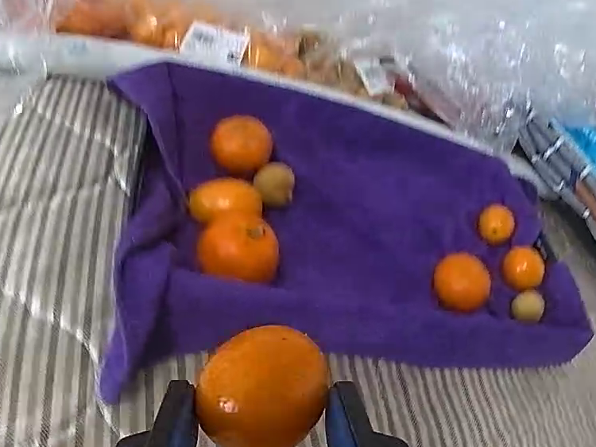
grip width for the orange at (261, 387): 3.0 cm
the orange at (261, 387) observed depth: 11.0 cm
